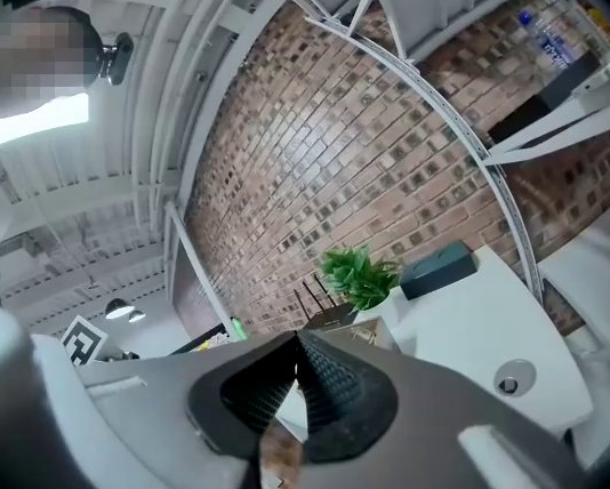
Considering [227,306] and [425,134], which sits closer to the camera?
[425,134]

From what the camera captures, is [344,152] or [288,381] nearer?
[288,381]

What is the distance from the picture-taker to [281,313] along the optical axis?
1.20 m

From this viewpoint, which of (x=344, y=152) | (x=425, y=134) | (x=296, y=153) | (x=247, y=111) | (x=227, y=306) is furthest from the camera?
(x=227, y=306)

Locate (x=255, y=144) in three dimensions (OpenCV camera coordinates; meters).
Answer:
(-0.288, -0.588, 0.914)

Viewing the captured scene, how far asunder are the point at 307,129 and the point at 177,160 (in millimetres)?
1997

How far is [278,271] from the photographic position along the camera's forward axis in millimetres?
1093

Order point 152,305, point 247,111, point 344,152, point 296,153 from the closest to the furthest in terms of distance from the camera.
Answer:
point 344,152 → point 296,153 → point 247,111 → point 152,305

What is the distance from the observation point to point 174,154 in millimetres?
1657

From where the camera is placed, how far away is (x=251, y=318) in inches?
59.59

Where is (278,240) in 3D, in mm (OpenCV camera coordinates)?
(-160, -24, 1016)

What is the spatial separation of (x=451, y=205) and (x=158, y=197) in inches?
95.92

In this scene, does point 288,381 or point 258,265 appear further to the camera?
point 258,265

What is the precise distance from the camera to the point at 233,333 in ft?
5.03

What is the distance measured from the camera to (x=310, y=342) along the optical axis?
0.293 ft

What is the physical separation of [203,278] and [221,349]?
185.8 centimetres

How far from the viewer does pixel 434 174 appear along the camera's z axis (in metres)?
0.49

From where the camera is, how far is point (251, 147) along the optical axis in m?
0.94

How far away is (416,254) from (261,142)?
960 mm

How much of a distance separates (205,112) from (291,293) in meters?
1.57

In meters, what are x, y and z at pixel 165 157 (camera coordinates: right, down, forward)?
(-1.274, -0.812, 1.226)

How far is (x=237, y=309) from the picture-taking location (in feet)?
5.44

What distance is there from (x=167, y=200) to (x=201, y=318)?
2.19 metres
